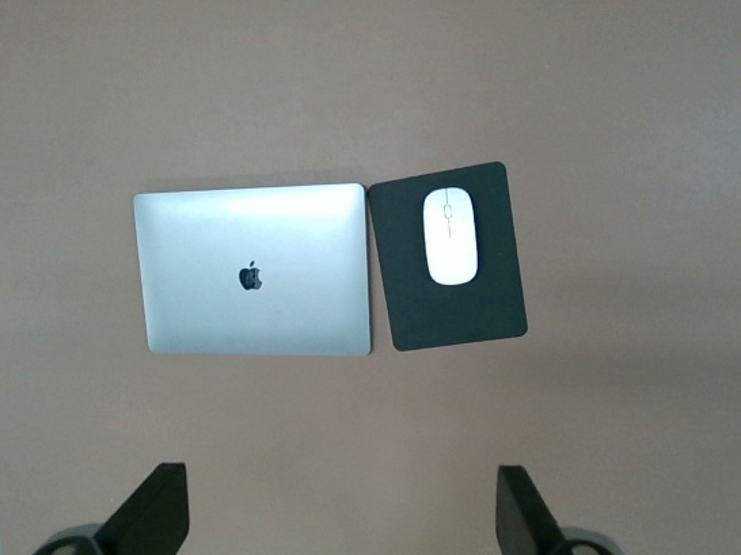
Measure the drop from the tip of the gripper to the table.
488 mm.
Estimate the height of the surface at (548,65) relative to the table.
0 mm.
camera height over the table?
637 mm.
